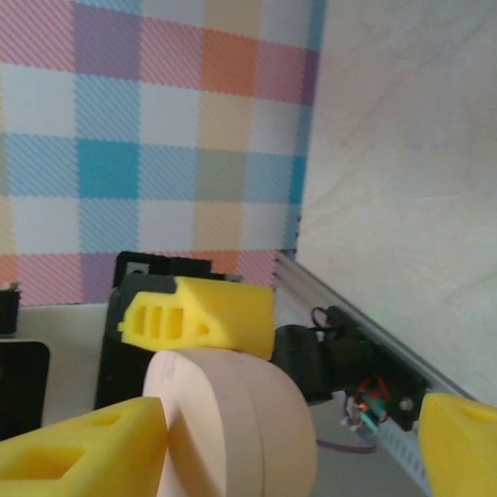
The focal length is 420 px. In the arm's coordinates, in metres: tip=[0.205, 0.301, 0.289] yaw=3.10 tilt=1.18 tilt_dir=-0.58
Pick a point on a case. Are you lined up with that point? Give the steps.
Case: pixel (236, 430)
Going straight down, the gripper lands at: (290, 417)
Gap right in the image: about 0.005 m, after correcting for the viewing angle (in raw pixels, the point is left of the landing spot)
Gap up in the image: about 0.001 m
Image right, in the arm's axes = (cos(yaw), sin(yaw)) = (cos(3.10), sin(3.10)) = (-0.999, 0.042)
Image up, in the arm's axes = (-sin(yaw), cos(yaw)) = (-0.042, -0.999)
Move = gap right * image right + gap up * image up = 0.005 * (-0.999, 0.042) + 0.001 * (-0.042, -0.999) = (-0.005, -0.001) m
New position = tip + move = (0.205, 0.301) + (-0.005, -0.001) = (0.200, 0.300) m
Distance to move = sqrt((-0.005)^2 + (-0.001)^2) = 0.005 m
Lined up (within 0.02 m)? 0.005 < 0.02, so yes
